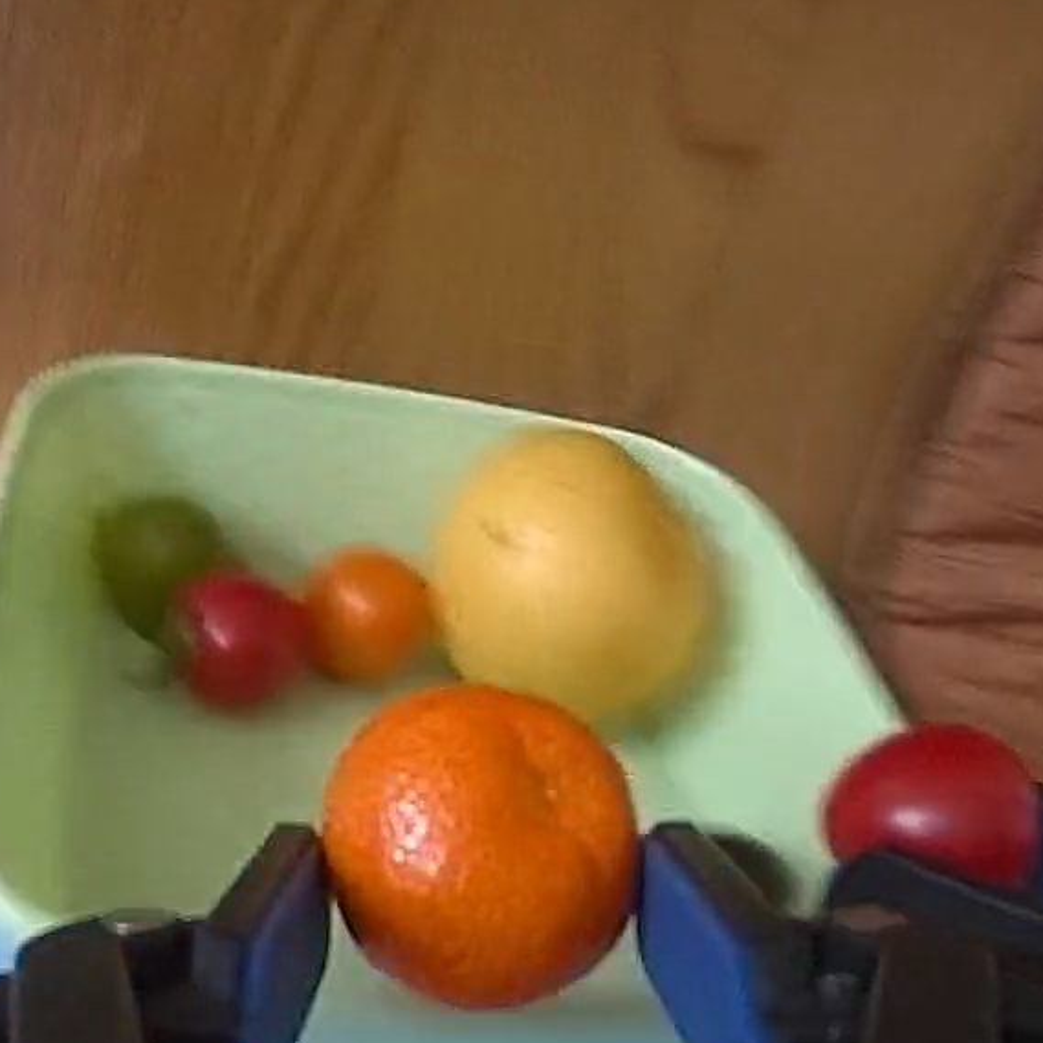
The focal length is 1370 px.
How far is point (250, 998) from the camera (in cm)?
10.5
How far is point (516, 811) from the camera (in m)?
0.141
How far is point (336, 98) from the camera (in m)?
0.288
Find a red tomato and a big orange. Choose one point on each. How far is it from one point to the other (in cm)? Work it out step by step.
Red tomato: at (952, 798), depth: about 17.2 cm
Big orange: at (484, 855), depth: about 13.8 cm
Difference across the image: about 6.1 cm
Depth difference = 17.2 - 13.8 = 3.4 cm
Distance = sqrt(difference across the image^2 + depth difference^2) = sqrt(6.1^2 + 3.4^2) = 7.0 cm
